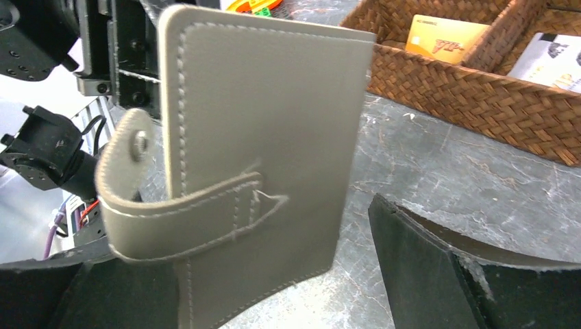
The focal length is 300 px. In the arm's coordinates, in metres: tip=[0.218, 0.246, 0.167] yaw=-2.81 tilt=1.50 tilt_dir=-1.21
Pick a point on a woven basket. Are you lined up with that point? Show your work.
Woven basket: pixel (525, 113)
Spot straight below the gripper: (350, 276)
Gap right in the image ≈ 0.165 m
Gap up in the image ≈ 0.100 m
Image right, in the arm's axes = (cos(yaw), sin(yaw)) = (cos(-2.81), sin(-2.81)) = (-0.946, -0.326)
Image up, in the arm's axes = (-sin(yaw), cos(yaw)) = (0.326, -0.946)
Move = gap right × image right + gap up × image up = 0.165 × (-0.946, -0.326) + 0.100 × (0.326, -0.946) = (-0.123, -0.148) m
New position = tip + move = (0.218, 0.246) + (-0.123, -0.148) = (0.095, 0.098) m
Length of the move = √((-0.123)² + (-0.148)²) = 0.192 m
Lined up (within 0.02 m)? 0.192 ≥ 0.02, so no
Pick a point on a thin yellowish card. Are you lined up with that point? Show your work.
Thin yellowish card: pixel (442, 38)
Spot straight below the gripper: (350, 276)
Gap right in the image ≈ 0.143 m
Gap up in the image ≈ 0.241 m
Image right, in the arm's axes = (cos(yaw), sin(yaw)) = (cos(-2.81), sin(-2.81)) = (-0.946, -0.326)
Image up, in the arm's axes = (-sin(yaw), cos(yaw)) = (0.326, -0.946)
Move = gap right × image right + gap up × image up = 0.143 × (-0.946, -0.326) + 0.241 × (0.326, -0.946) = (-0.057, -0.275) m
New position = tip + move = (0.218, 0.246) + (-0.057, -0.275) = (0.161, -0.029) m
Length of the move = √((-0.057)² + (-0.275)²) = 0.281 m
Lined up (within 0.02 m)? 0.281 ≥ 0.02, so no
